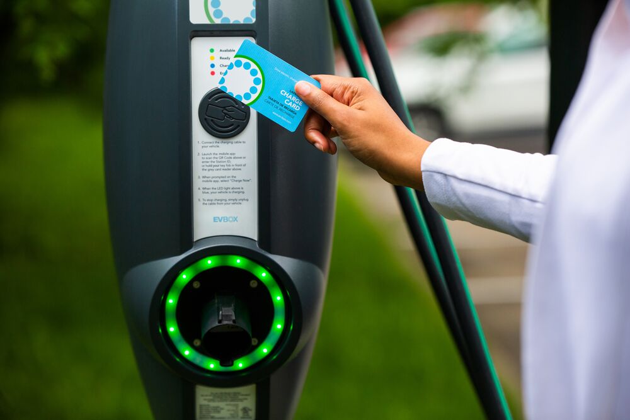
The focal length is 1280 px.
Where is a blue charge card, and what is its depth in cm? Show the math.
Location: (266, 85)
Edge pixels: (234, 58), (303, 115)
Apparent span = √((303 - 234)² + (115 - 58)²) = 89 px
Real span ≈ 8.9 cm
Distance = focal length · real span / apparent span = 1280 · 8.9 / 89 = 128.0 cm
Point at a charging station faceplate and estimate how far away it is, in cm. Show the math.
Location: (222, 152)
Edge pixels: (211, 36), (230, 233)
Apparent span = √((230 - 211)² + (233 - 36)²) = 198 px
Real span ≈ 20.3 cm
Distance = focal length · real span / apparent span = 1280 · 20.3 / 198 = 131.2 cm
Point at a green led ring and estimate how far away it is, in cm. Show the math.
Location: (210, 265)
Edge pixels: (165, 315), (283, 309)
Apparent span = √((283 - 165)² + (315 - 309)²) = 118 px
Real span ≈ 12.3 cm
Distance = focal length · real span / apparent span = 1280 · 12.3 / 118 = 133.4 cm
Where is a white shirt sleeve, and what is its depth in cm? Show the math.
Location: (487, 185)
Edge pixels: (421, 167), (545, 199)
Apparent span = √((545 - 421)² + (199 - 167)²) = 128 px
Real span ≈ 11.8 cm
Distance = focal length · real span / apparent span = 1280 · 11.8 / 128 = 118.0 cm
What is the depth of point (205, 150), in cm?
131.2
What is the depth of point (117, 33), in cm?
134.9
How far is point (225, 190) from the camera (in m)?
1.313
